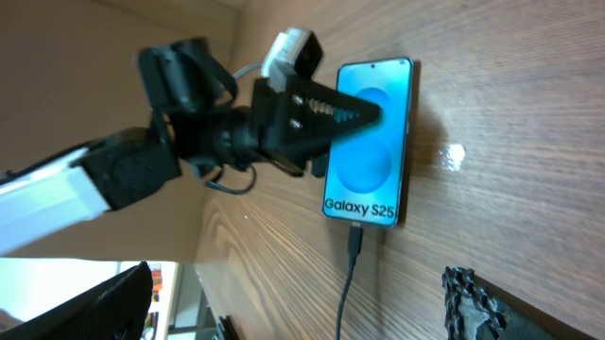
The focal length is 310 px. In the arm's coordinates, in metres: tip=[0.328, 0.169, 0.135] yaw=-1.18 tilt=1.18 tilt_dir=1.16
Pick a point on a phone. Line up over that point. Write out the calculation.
Phone: at (364, 178)
Spot straight below the gripper: (530, 275)
Offset right in the image ≈ -0.108 m
Offset up in the image ≈ 0.078 m
Image right, in the arm's axes = (cos(yaw), sin(yaw)) = (cos(-1.18), sin(-1.18)) = (0.381, -0.925)
Image up, in the arm's axes = (-sin(yaw), cos(yaw)) = (0.925, 0.381)
Move = offset right × image right + offset up × image up = -0.108 × (0.381, -0.925) + 0.078 × (0.925, 0.381) = (0.031, 0.130) m
New position = tip + move = (0.328, 0.169) + (0.031, 0.130) = (0.359, 0.299) m
Distance to move = √(0.031² + 0.130²) = 0.134 m
Lined up before moving (within 0.02 m)? 0.134 ≥ 0.02, so no
